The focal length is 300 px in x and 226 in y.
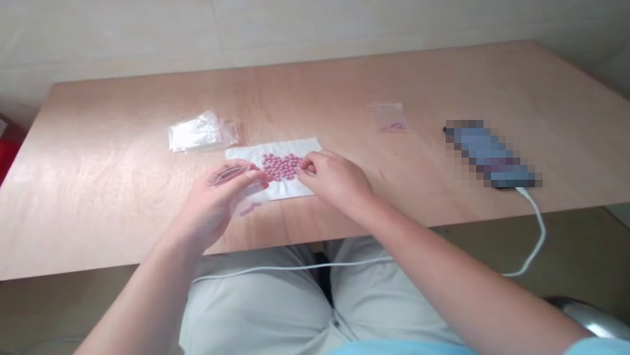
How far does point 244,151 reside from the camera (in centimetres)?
53.0

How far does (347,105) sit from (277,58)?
8.70 inches

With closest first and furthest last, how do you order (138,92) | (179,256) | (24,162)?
(179,256), (24,162), (138,92)

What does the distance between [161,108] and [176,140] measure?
0.400 feet

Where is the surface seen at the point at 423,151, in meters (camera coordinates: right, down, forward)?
(0.191, -0.066, 0.576)

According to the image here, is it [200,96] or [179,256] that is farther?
[200,96]

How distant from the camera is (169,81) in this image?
602mm

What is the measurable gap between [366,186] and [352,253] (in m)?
0.178

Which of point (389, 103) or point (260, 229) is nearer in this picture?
point (260, 229)

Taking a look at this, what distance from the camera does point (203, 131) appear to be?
0.520m

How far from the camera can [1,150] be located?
0.627 metres

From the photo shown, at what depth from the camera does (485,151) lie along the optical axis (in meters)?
0.610

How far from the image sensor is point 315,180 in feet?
1.508

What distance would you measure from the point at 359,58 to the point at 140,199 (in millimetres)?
631

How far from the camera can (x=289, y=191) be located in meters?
0.504

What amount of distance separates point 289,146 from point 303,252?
25.2cm

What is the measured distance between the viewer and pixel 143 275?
0.317 metres

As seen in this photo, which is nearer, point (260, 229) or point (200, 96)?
point (260, 229)

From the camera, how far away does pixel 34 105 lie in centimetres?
62.3

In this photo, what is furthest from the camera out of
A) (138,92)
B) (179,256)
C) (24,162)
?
(138,92)

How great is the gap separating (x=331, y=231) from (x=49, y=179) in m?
0.480

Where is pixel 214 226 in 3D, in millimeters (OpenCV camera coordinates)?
(-118, 75, 363)

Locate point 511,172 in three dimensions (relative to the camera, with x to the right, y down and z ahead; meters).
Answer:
(0.294, -0.017, 0.525)
